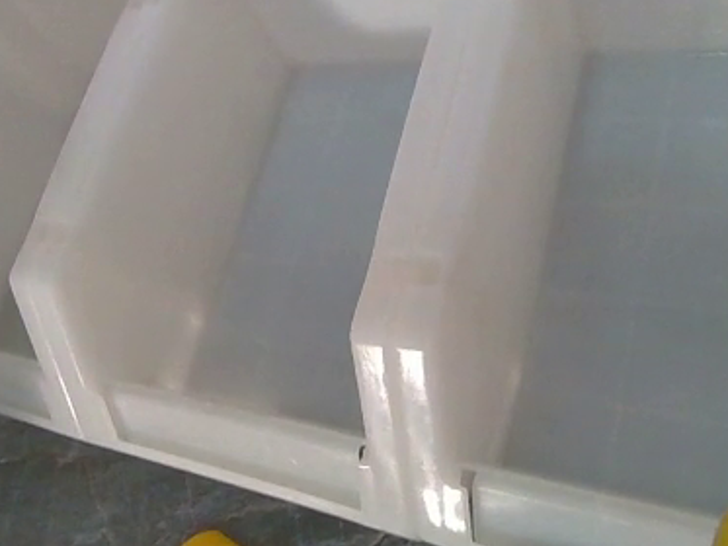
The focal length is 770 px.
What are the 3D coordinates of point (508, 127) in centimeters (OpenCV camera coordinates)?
(3.7, -3.7, 19.8)

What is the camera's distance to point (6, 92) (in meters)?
0.335

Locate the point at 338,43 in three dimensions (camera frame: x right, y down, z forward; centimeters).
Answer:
(-1.0, -9.0, 29.6)

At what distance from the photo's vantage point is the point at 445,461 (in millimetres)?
184

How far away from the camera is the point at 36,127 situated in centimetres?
35.1

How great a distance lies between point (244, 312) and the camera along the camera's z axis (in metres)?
0.285

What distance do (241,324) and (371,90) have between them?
4.14 inches

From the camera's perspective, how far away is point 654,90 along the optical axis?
0.833 feet

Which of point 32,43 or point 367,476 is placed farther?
point 32,43

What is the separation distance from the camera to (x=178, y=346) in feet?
0.916

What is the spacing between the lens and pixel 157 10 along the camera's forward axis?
0.830 ft

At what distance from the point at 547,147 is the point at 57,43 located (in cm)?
23.9

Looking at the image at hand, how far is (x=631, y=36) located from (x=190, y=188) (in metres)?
0.159

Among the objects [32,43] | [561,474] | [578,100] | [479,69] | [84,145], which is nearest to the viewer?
[479,69]

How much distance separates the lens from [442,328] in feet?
0.563

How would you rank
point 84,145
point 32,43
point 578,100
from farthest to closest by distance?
point 32,43, point 578,100, point 84,145

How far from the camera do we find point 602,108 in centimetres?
25.9

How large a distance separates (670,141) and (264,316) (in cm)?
15.0

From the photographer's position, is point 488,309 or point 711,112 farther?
point 711,112

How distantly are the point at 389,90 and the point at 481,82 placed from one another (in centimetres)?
11.3

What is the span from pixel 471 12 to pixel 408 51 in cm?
9.3

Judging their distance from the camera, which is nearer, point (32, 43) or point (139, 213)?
point (139, 213)

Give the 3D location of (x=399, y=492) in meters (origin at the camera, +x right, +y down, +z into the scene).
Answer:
(0.009, 0.055, 0.193)
